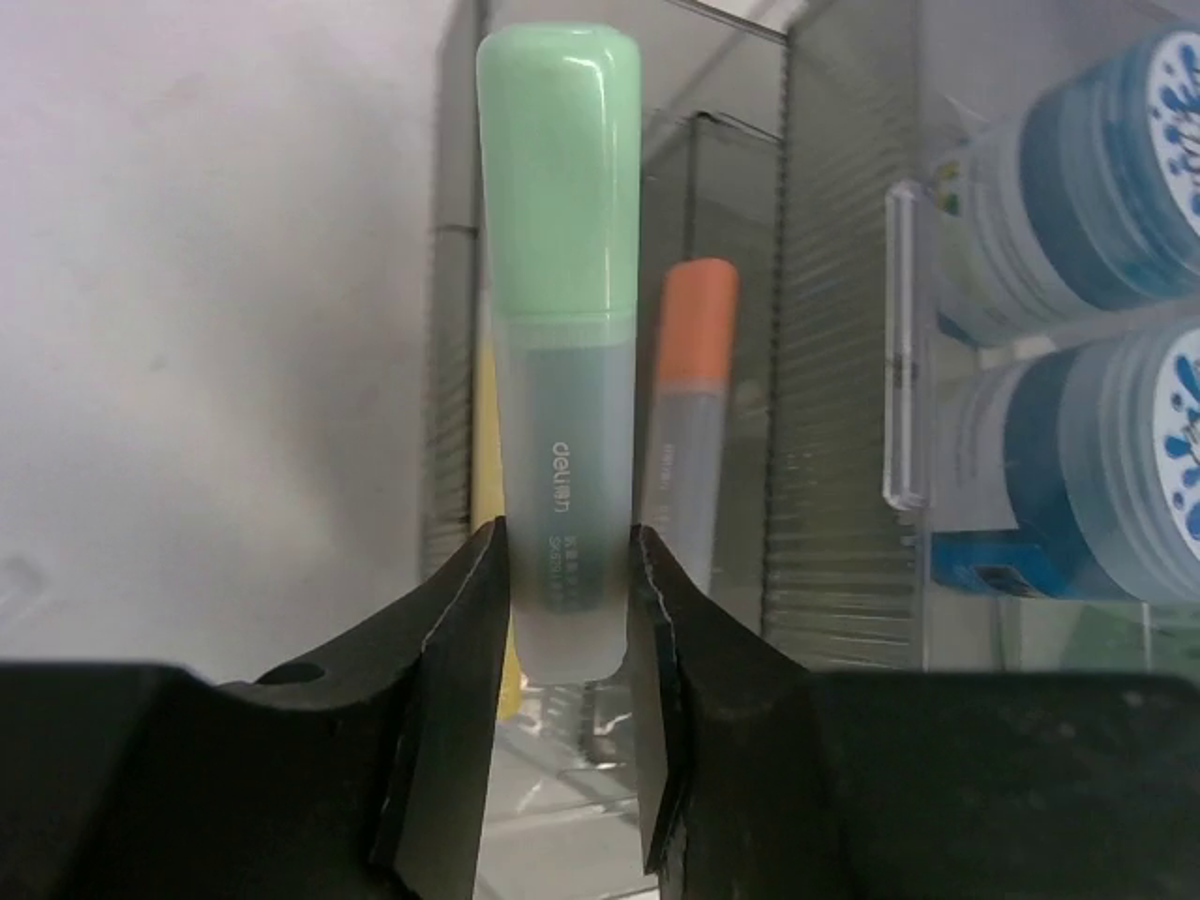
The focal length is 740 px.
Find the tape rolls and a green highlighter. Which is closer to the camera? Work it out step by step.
Tape rolls: pixel (1107, 207), depth ≈ 17.5 cm
Green highlighter: pixel (557, 319), depth ≈ 12.5 cm
Comparison: 12.5 < 17.5
Answer: green highlighter
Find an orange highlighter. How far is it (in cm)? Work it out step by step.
Position in the image: (689, 413)
Edges: (651, 419), (724, 426)
Apparent size = √((724 - 651)² + (426 - 419)²) = 73 px
Physical size ≈ 2.3 cm
Depth = focal length × physical size / apparent size = 740 × 2.3 / 73 = 23.3 cm
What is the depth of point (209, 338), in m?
0.235
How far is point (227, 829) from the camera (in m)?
0.043
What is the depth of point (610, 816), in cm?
27.4
